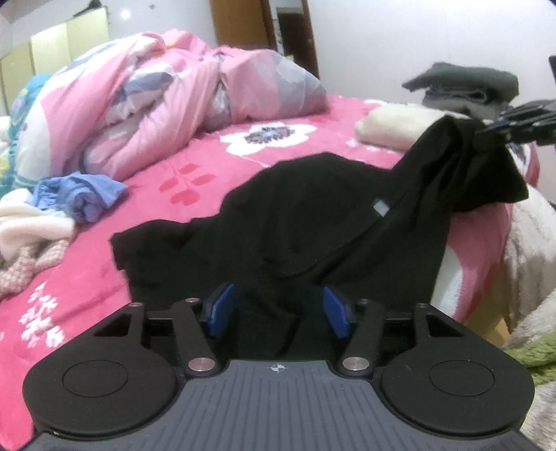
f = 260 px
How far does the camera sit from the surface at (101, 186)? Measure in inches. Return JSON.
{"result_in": 16.0}
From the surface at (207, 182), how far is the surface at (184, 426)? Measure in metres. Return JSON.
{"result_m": 0.446}
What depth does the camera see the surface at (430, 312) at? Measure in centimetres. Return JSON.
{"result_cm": 8.3}
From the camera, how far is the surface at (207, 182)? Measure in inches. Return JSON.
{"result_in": 17.9}
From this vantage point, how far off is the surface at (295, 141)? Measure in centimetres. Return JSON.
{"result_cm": 55.5}
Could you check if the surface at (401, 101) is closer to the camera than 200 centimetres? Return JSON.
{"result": true}
